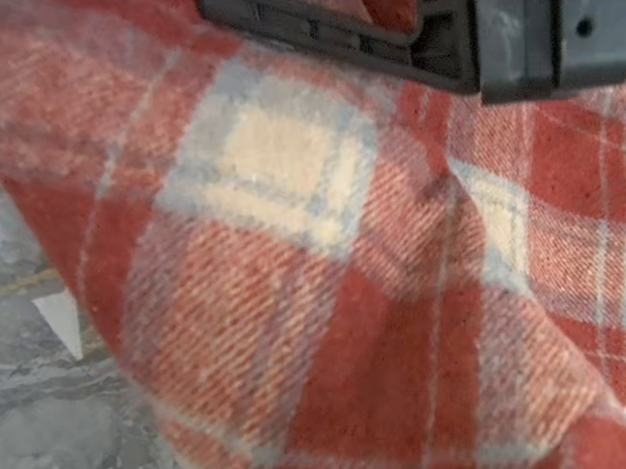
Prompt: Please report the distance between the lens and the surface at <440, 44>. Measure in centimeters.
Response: 11.4 cm.

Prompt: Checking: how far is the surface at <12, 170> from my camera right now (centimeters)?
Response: 13.3 cm from the camera.

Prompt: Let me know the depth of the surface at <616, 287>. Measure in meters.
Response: The depth is 0.185 m.

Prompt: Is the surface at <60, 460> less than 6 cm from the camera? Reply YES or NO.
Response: NO

